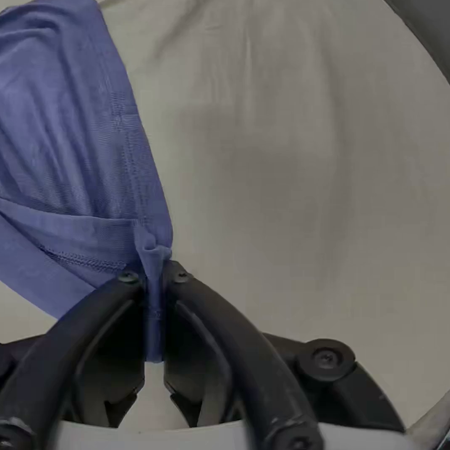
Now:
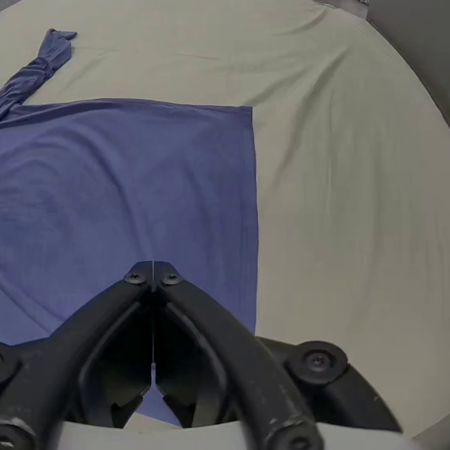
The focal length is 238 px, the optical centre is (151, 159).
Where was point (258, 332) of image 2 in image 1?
hidden
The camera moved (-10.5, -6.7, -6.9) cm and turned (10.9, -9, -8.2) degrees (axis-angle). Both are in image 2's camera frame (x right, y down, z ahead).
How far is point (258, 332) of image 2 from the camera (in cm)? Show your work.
Match in image 1: hidden, so can't triangulate
Depth by eye ≈ 16.3 cm
